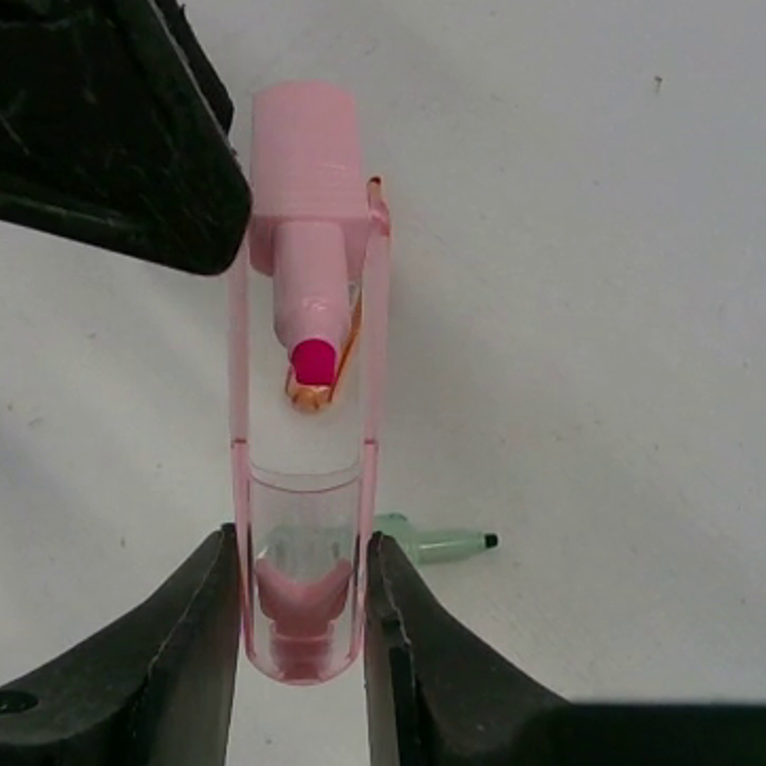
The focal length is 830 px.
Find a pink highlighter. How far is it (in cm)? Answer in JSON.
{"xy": [293, 642], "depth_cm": 14.4}
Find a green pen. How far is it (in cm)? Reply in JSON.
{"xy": [426, 544], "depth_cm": 31.4}
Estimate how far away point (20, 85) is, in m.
0.091
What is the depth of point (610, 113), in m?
0.390
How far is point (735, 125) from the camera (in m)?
0.386
